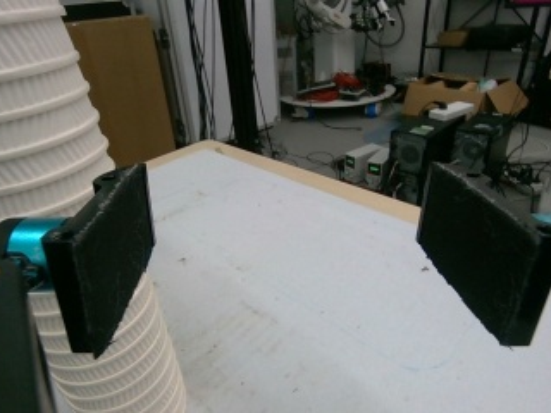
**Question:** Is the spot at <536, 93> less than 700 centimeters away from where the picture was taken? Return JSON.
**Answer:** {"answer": true}

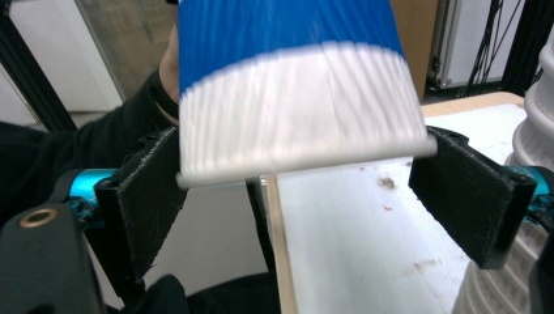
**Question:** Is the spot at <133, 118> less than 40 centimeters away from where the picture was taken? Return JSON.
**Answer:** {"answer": true}

